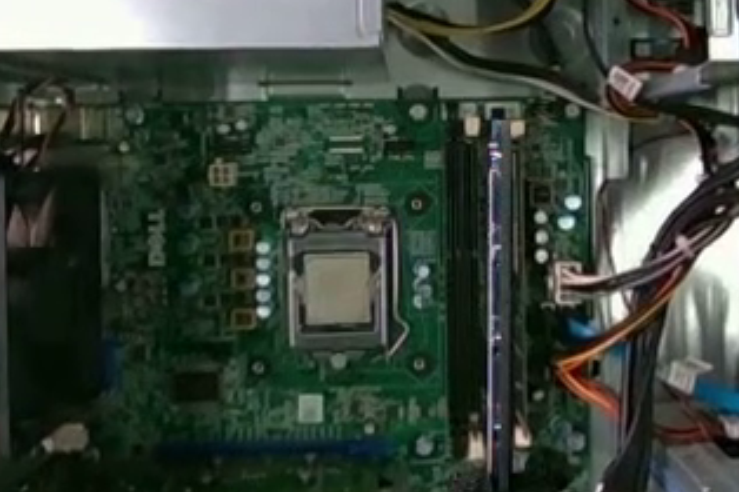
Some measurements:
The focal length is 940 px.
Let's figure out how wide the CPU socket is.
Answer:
4.9 centimetres.
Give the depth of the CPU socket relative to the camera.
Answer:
43.5 centimetres.
